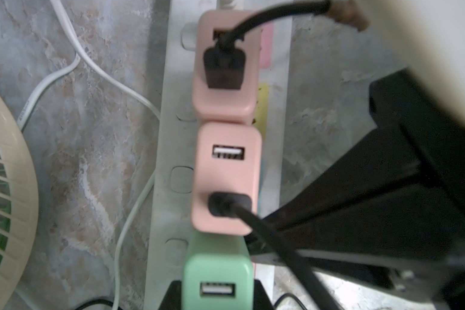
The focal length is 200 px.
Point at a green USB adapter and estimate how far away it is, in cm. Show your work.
Pixel: (217, 272)
Edges: (181, 291), (253, 292)
Apparent size = √((253 - 181)² + (292 - 291)²) = 72 px
Actual size ≈ 2.3 cm
Distance = focal length · actual size / apparent size = 200 · 2.3 / 72 = 6.4 cm
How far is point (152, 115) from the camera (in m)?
0.156
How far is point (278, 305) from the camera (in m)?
0.142
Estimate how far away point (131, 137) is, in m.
0.157
